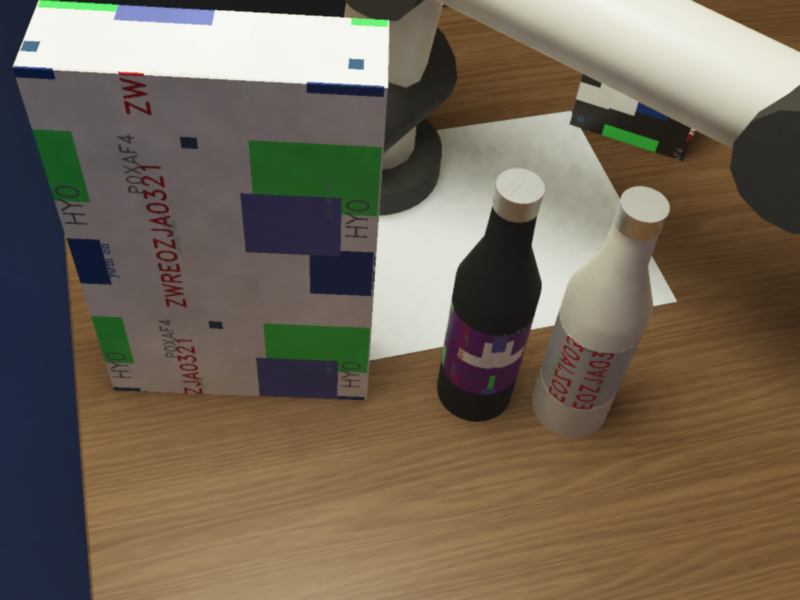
Operator: What's the bottle at (601,320)'s width? (Unit: metres)
Robot: 0.058 meters
